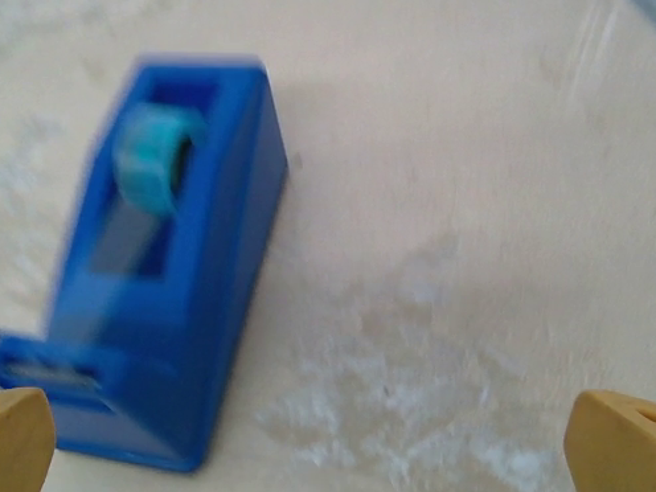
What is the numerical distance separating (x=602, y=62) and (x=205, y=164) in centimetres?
24.2

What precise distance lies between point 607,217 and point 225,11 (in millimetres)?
279

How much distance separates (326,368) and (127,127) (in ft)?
0.384

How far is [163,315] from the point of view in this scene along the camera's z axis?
0.168m

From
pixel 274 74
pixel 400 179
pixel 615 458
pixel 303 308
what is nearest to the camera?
pixel 615 458

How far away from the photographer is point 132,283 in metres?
0.172

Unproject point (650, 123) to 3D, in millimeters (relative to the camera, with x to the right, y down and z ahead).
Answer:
(163, -62, 267)

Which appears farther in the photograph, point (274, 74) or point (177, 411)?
point (274, 74)

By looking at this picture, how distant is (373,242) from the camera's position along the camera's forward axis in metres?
0.238

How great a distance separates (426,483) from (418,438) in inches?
0.58

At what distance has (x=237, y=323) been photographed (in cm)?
20.5

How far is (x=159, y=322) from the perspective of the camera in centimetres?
16.7

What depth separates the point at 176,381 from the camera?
16.5 centimetres

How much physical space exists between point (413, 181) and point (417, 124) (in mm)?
41

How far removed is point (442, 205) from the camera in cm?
24.7

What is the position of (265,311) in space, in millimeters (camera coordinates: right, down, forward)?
(-27, 28, 222)

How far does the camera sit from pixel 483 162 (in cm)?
26.1

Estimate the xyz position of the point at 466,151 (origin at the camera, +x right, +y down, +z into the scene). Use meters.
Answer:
(0.070, -0.048, 0.266)

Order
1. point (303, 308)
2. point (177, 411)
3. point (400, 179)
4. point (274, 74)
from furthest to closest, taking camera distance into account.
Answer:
point (274, 74) → point (400, 179) → point (303, 308) → point (177, 411)

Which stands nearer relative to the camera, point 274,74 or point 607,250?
point 607,250

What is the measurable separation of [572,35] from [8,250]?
0.338m

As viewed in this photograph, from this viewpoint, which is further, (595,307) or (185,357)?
(595,307)

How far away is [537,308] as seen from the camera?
8.43 inches
